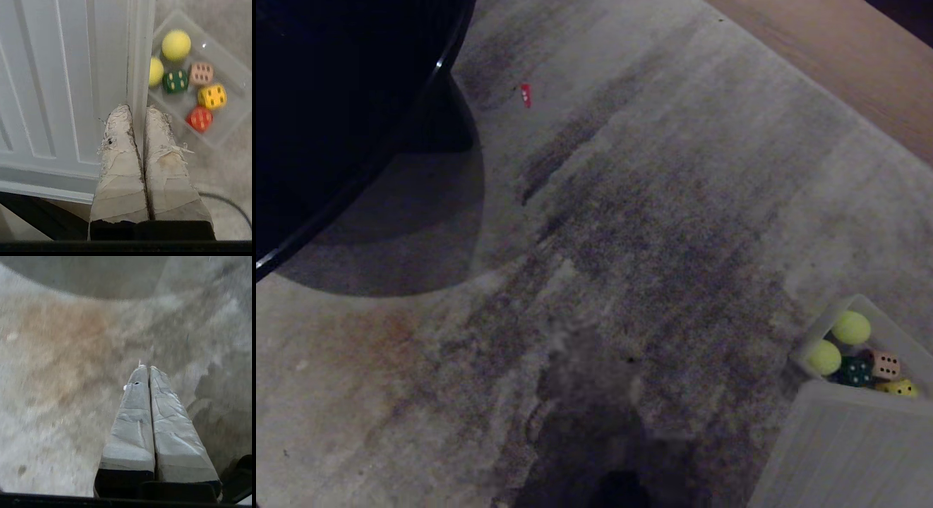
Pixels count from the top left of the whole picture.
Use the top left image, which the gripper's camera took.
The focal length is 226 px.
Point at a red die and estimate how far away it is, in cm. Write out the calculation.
Position in the image: (199, 118)
Edge pixels: (192, 128), (208, 109)
Span in pixels = √((208 - 192)² + (128 - 109)²) = 25 px
Real span ≈ 5.4 cm
Depth = focal length × real span / span in pixels = 226 × 5.4 / 25 = 48.8 cm
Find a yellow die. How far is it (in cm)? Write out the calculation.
Position in the image: (212, 97)
Edge pixels: (209, 84), (214, 110)
Span in pixels = √((214 - 209)² + (110 - 84)²) = 26 px
Real span ≈ 5.9 cm
Depth = focal length × real span / span in pixels = 226 × 5.9 / 26 = 51.3 cm
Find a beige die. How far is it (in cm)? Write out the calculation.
Position in the image: (201, 73)
Edge pixels: (189, 73), (213, 74)
Span in pixels = √((213 - 189)² + (74 - 73)²) = 24 px
Real span ≈ 5.4 cm
Depth = focal length × real span / span in pixels = 226 × 5.4 / 24 = 50.9 cm
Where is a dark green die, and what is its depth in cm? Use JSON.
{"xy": [175, 81], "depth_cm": 50.3}
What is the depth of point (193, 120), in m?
0.506
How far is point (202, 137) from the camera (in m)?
0.525
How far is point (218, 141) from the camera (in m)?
0.500
